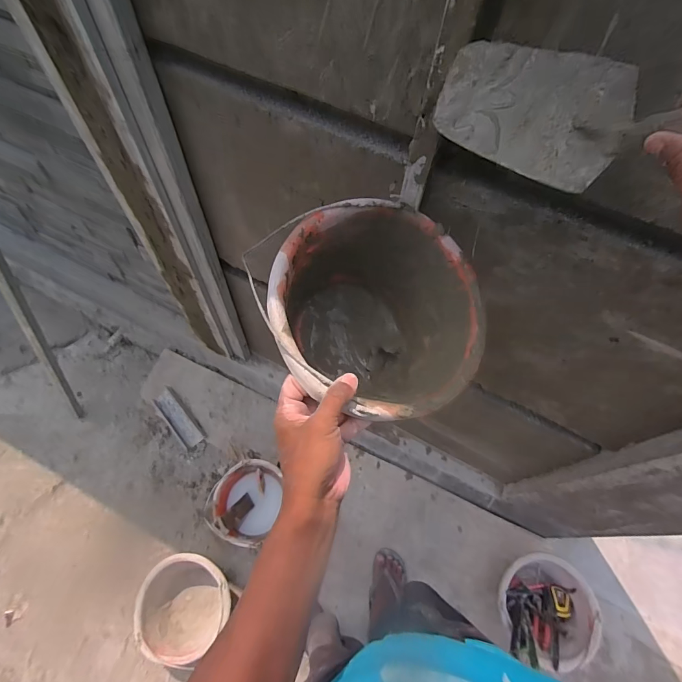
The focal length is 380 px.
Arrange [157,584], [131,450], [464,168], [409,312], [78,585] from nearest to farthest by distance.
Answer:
[464,168] < [409,312] < [157,584] < [78,585] < [131,450]

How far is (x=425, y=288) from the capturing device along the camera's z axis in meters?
0.496

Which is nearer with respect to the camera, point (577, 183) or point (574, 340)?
point (577, 183)

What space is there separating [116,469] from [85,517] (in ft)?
0.525

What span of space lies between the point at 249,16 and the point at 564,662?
4.775 ft

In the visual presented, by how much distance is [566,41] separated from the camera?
30.8 centimetres

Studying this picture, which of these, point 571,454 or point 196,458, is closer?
point 571,454

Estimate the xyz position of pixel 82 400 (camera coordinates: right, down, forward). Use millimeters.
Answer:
(-954, 219, 1400)

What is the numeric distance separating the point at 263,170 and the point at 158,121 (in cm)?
16.8

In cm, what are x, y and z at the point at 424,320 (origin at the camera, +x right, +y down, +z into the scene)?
(11.1, -2.7, 50.6)

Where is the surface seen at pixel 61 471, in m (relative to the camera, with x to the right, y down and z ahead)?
(-0.963, 0.450, 1.305)

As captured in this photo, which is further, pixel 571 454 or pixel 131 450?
pixel 131 450

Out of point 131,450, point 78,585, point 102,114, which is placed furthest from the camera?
point 131,450

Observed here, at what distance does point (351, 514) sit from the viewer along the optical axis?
4.153 ft

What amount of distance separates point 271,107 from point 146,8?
0.182 meters

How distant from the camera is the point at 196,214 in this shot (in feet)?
2.403

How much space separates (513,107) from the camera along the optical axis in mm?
291

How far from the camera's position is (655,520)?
0.780m

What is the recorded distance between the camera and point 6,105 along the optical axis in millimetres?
810

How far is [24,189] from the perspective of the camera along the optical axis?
1.090 meters

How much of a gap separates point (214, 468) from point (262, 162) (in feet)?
3.633

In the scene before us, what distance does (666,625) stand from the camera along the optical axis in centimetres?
111.6

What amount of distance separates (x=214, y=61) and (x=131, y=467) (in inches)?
51.05
